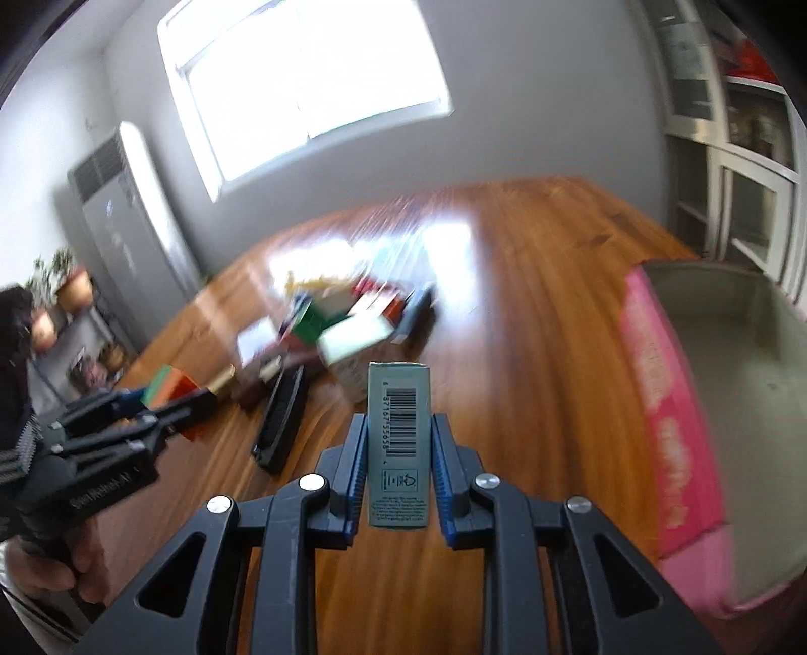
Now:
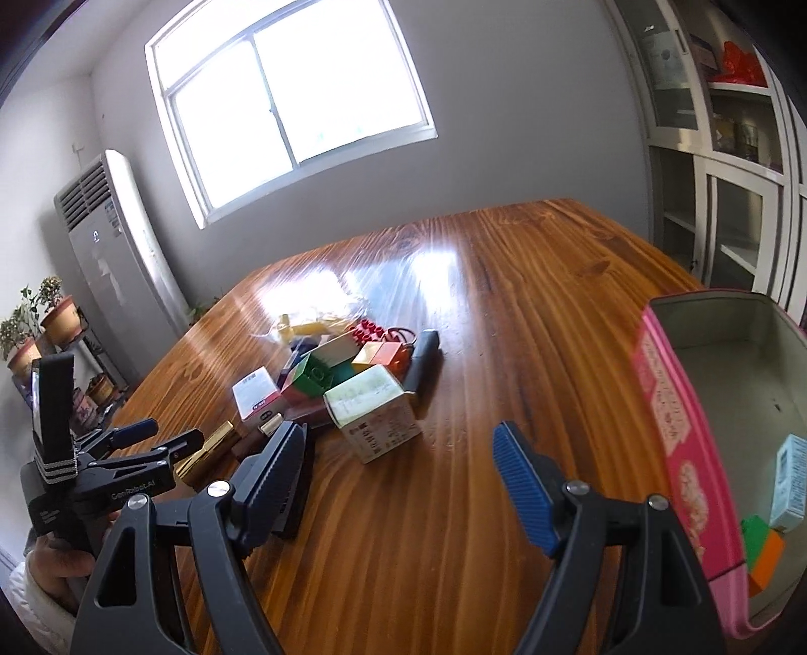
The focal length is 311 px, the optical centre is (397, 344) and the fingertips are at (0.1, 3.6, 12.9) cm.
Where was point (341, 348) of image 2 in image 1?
[340, 299]
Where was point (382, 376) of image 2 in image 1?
[373, 321]
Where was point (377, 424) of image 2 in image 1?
[364, 363]
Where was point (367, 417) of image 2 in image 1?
[354, 356]
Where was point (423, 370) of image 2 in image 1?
[416, 320]
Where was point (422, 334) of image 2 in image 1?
[419, 290]
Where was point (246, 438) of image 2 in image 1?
[244, 384]
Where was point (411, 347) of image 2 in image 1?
[407, 299]
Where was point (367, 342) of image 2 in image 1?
[364, 294]
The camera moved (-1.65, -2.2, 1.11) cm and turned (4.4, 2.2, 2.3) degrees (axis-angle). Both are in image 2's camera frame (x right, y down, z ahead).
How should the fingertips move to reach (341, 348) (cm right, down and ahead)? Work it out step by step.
In image 1: (340, 299)
Lens distortion: small
Without the rotation = (340, 299) rotated by (-4.4, -2.2, -2.3) degrees = (327, 325)
Shift in y = 325 - 348 = -23 px
Pixels from centre = 325 - 344 = -19 px
Depth = (focal length × move down - pixels from centre × move ahead) / shift = (311 × (-2.2) - (-19) × 1.11) / (-23) = (-684.2 - (-21.09)) / (-23) = -663.11 / (-23) = 28.8 cm
Right of the camera = (x - centre x) × depth / focal length = (341 - 397) × 28.8 / 311 = -5.2 cm
Down from the camera = (y - centre y) × depth / focal length = (348 - 344) × 28.8 / 311 = 0.4 cm
Offset = (right, down, depth) - fingertips = (-5.2, 0.4, 28.8) - (0.1, 3.6, 12.9) = (-5.3, -3.2, 15.9) cm
Would closing now pinch that exact spot? no
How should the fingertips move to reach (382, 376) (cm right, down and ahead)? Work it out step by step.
In image 1: (373, 321)
Lens distortion: small
Without the rotation = (373, 321) rotated by (-4.4, -2.2, -2.3) degrees = (361, 346)
Shift in y = 346 - 376 = -30 px
Pixels from centre = 346 - 344 = 2 px
Depth = (focal length × move down - pixels from centre × move ahead) / shift = (311 × (-2.2) - 2 × 1.11) / (-30) = (-684.2 - 2.22) / (-30) = -686.42 / (-30) = 22.9 cm
Right of the camera = (x - centre x) × depth / focal length = (382 - 397) × 22.9 / 311 = -1.1 cm
Down from the camera = (y - centre y) × depth / focal length = (376 - 344) × 22.9 / 311 = 2.4 cm
Offset = (right, down, depth) - fingertips = (-1.1, 2.4, 22.9) - (0.1, 3.6, 12.9) = (-1.2, -1.2, 10.0) cm
Would closing now pinch that exact spot? no
